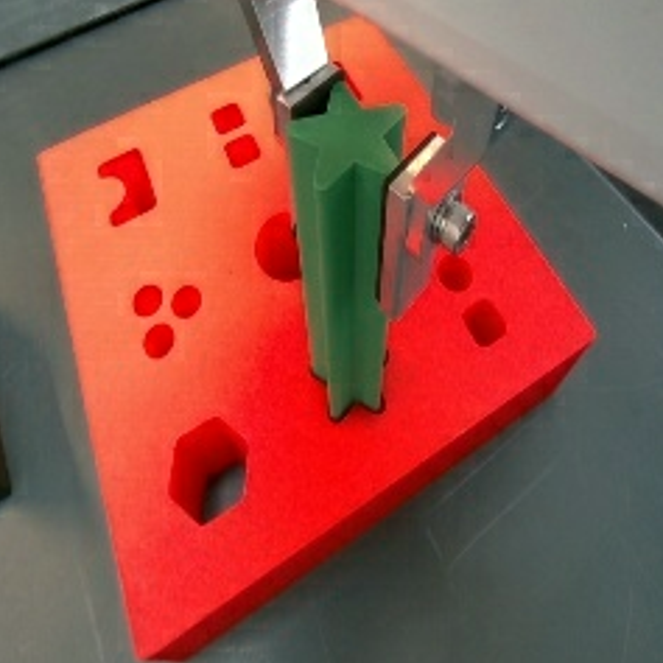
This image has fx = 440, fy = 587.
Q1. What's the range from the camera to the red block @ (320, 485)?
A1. 18.5 centimeters.

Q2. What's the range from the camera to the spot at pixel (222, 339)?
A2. 21.1 centimeters.

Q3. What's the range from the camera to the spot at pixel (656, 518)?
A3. 22.6 centimeters.

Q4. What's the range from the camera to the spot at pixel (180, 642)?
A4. 16.9 centimeters.

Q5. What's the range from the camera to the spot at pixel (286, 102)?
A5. 13.0 centimeters.

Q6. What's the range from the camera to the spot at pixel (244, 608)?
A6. 19.4 centimeters.

